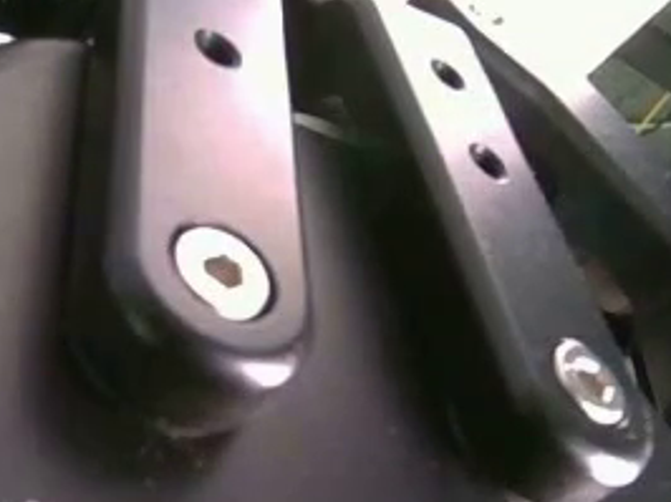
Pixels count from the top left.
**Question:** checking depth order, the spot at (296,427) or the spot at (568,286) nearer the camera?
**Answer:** spot at (296,427)

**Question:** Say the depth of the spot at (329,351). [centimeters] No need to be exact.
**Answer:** 9

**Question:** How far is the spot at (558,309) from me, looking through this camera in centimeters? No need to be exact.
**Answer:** 10

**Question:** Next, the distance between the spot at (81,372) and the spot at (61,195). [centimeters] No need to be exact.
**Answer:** 2

